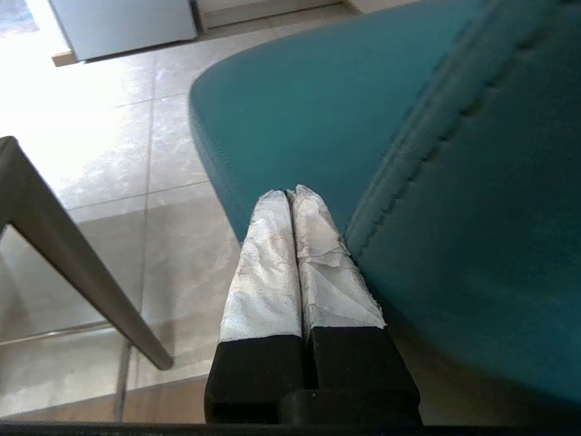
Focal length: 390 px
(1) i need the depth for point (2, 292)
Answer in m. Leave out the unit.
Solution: 0.94
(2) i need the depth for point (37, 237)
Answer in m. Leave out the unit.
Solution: 0.42
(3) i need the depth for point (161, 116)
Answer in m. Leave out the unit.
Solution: 1.52
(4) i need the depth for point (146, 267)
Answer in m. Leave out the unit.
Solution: 0.99
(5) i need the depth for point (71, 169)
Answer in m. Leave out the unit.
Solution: 1.30
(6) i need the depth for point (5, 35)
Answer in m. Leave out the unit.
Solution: 2.34
